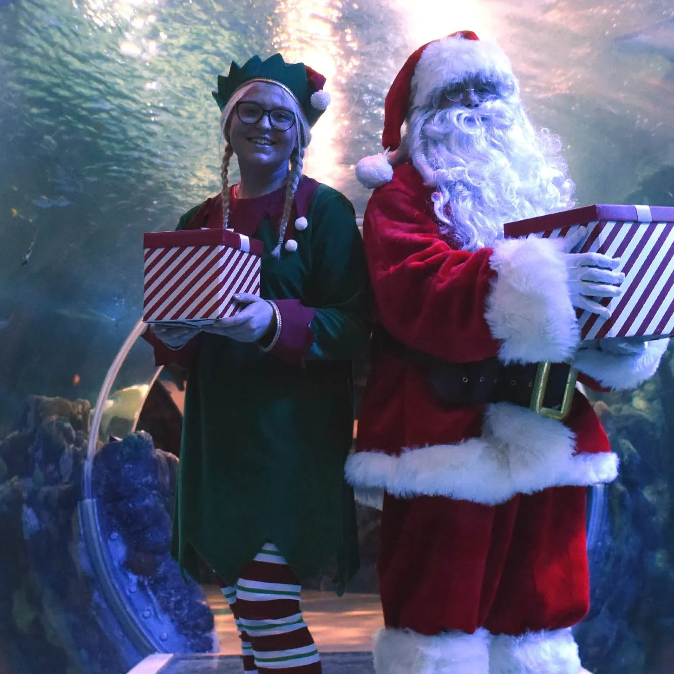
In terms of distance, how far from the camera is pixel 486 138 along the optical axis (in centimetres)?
186

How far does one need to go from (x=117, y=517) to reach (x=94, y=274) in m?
1.18

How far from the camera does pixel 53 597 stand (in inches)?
132

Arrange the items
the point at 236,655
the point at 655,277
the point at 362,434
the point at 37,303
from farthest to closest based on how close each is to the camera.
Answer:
the point at 236,655 → the point at 37,303 → the point at 362,434 → the point at 655,277

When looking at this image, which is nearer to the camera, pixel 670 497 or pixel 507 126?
pixel 507 126

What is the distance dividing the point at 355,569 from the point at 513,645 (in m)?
0.39

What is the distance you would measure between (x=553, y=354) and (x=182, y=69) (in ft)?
5.77

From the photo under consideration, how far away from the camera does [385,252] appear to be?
1.73 metres

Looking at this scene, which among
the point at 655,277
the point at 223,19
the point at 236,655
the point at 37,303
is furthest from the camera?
the point at 236,655

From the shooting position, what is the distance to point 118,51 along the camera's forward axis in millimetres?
2584

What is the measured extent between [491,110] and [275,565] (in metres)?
1.10

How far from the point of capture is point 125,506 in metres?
3.92

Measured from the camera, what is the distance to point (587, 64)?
9.05 feet

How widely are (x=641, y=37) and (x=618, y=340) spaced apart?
148cm

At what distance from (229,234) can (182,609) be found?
2.91 m

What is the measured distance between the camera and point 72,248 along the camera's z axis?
125 inches

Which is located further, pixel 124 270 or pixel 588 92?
pixel 124 270

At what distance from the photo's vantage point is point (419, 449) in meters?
1.69

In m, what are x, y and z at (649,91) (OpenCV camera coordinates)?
(1.04, -0.82, 2.79)

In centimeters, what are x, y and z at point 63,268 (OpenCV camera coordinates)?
(-103, -26, 321)

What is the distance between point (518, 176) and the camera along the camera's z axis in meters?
1.84

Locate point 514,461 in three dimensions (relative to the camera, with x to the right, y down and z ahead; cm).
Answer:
(35, 25, 166)
